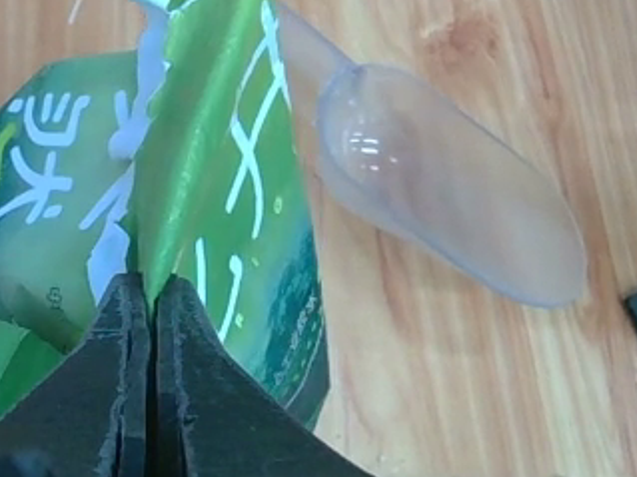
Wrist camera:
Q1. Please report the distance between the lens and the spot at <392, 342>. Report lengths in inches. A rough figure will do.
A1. ~14 in

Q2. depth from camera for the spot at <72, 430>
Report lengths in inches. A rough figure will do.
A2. ~3 in

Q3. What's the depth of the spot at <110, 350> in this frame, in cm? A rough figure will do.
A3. ~10 cm

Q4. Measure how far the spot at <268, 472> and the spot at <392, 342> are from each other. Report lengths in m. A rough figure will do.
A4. ~0.29 m

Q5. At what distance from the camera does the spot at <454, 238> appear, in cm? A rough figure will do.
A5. ~38 cm

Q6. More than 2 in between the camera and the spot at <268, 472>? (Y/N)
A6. Y

